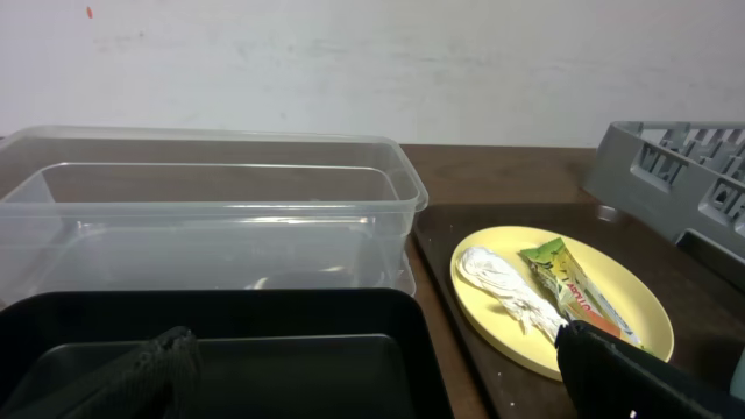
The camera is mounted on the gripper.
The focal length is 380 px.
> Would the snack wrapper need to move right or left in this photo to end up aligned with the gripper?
Left.
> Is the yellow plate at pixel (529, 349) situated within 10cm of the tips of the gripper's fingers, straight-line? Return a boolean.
False
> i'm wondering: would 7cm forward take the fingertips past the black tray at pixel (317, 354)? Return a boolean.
False
